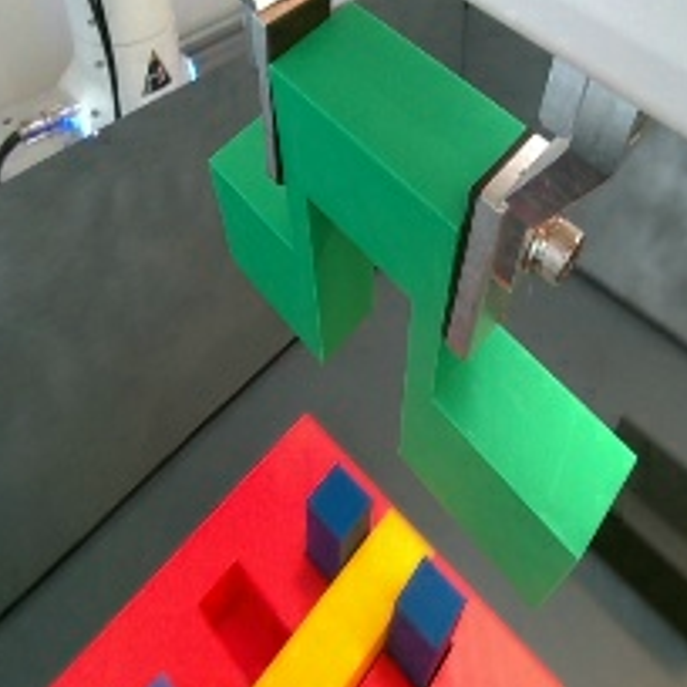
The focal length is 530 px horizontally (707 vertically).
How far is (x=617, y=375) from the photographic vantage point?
0.531 m

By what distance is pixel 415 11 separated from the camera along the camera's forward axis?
2.072 feet

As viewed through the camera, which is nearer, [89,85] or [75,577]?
[75,577]

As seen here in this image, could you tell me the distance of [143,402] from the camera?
0.443 metres

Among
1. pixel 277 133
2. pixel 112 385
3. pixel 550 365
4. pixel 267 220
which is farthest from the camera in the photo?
pixel 550 365

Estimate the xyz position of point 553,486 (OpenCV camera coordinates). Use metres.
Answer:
(0.061, 0.031, 0.152)

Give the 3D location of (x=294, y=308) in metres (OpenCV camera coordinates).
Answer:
(-0.020, -0.011, 0.215)

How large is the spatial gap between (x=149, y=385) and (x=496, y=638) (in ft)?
1.006

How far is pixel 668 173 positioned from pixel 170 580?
1.891ft

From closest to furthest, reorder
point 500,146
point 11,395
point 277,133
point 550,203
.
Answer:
point 550,203
point 500,146
point 277,133
point 11,395

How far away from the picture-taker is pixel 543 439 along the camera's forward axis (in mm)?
158

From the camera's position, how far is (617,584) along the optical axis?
41.8 cm

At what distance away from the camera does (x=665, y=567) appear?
15.10 inches

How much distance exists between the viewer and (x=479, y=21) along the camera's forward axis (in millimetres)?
680

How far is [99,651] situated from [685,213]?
0.618 metres

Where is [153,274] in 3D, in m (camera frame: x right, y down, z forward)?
(-0.163, -0.044, 0.450)

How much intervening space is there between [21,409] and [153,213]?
0.155 m

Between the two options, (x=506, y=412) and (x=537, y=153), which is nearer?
(x=537, y=153)

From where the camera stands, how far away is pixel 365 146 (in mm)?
130

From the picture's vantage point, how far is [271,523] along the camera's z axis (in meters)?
0.375

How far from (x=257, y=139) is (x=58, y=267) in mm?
267

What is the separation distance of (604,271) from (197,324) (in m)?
0.444

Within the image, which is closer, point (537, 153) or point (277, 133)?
point (537, 153)
